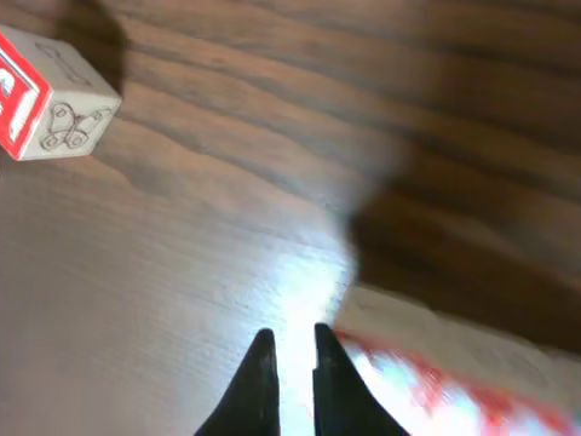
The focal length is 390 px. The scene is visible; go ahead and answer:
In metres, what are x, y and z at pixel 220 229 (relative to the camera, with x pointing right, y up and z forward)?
(-0.024, -0.004, 0.137)

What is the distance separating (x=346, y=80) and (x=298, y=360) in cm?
9.4

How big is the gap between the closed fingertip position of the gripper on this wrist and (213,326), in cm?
5.9

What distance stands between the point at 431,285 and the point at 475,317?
0.015 metres

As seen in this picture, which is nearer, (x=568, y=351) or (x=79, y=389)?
(x=568, y=351)

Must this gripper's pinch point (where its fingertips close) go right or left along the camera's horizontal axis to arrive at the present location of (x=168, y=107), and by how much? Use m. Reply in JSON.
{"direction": "left", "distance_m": 0.040}

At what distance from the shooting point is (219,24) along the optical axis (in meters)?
0.122

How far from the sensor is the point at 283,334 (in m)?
0.138

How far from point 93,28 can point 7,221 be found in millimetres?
95

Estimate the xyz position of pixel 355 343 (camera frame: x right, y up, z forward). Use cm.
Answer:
(1.6, -3.0, 9.5)

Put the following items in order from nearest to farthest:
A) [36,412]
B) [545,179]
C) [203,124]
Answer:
[545,179]
[203,124]
[36,412]

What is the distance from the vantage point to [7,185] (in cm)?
16.6

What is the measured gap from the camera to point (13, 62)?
0.368 ft

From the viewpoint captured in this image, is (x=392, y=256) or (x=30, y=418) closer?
(x=392, y=256)

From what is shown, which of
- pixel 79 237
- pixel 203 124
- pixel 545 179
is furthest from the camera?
pixel 79 237

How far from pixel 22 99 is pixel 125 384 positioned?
4.74 inches

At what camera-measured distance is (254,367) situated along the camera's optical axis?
0.241 ft

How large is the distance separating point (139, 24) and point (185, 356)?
0.123 metres

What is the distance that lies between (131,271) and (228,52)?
0.091 meters

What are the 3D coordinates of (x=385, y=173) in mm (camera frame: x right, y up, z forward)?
(28, 13, 115)

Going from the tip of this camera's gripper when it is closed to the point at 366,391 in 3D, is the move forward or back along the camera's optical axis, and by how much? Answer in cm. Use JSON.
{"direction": "back", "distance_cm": 3.1}

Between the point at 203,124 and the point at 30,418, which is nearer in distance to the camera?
the point at 203,124

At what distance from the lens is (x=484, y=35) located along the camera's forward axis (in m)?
0.100

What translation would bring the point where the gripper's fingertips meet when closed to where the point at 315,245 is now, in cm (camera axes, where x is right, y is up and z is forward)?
(1.0, 2.6, 3.2)

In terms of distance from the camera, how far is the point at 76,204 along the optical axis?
0.510 feet

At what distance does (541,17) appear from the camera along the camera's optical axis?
0.096m

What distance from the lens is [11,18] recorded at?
14.7 cm
